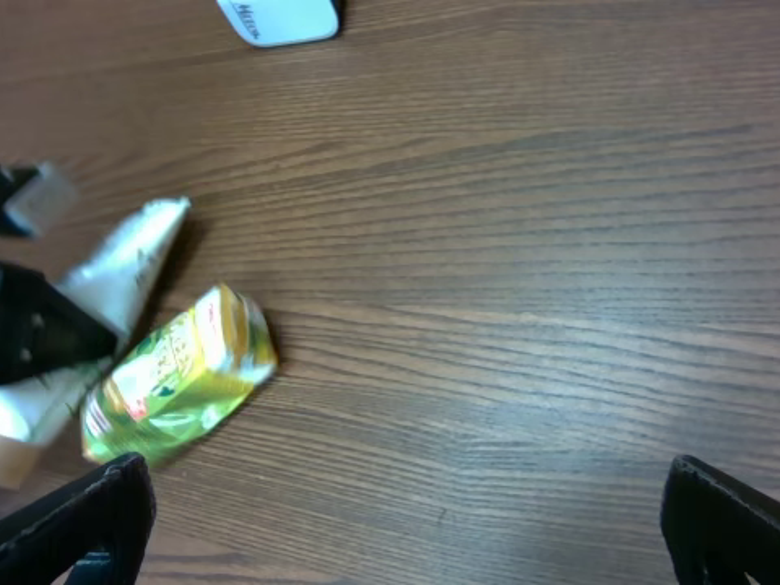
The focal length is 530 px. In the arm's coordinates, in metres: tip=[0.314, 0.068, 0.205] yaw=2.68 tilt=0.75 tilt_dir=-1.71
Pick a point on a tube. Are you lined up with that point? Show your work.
Tube: at (17, 413)
Going straight down, the gripper lands at: (514, 452)
Offset right in the picture ≈ -0.289 m
Offset up in the picture ≈ 0.018 m
Picture right, in the arm's axes = (cos(yaw), sin(yaw)) = (cos(2.68), sin(2.68)) = (-0.895, 0.445)
Picture up, in the arm's axes = (-sin(yaw), cos(yaw)) = (-0.445, -0.895)
Move = offset right × picture right + offset up × picture up = -0.289 × (-0.895, 0.445) + 0.018 × (-0.445, -0.895) = (0.251, -0.145) m
Goal = tip + move = (0.314, 0.068) + (0.251, -0.145) = (0.565, -0.077) m
Length of the move = √(0.251² + (-0.145)²) = 0.290 m
Lined up (within 0.02 m)? 0.290 ≥ 0.02, so no
